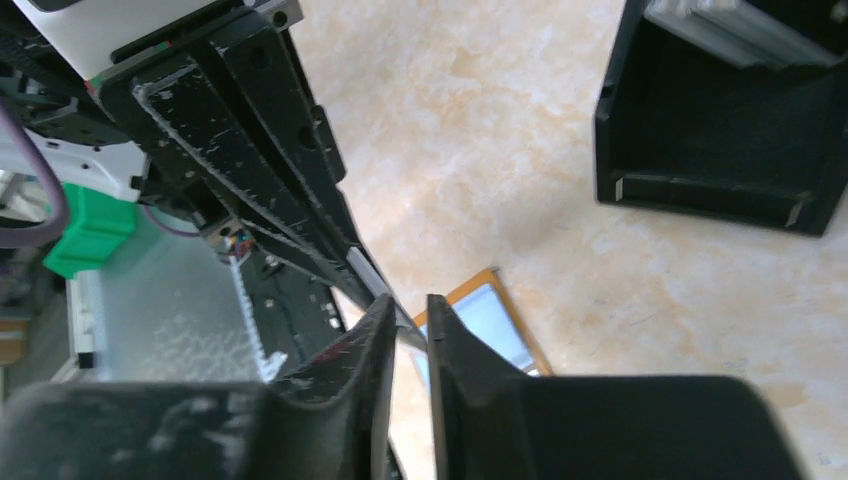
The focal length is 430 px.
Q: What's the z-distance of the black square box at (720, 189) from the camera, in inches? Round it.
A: About 10 in
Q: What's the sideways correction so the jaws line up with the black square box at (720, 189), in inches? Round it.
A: Right 7 in
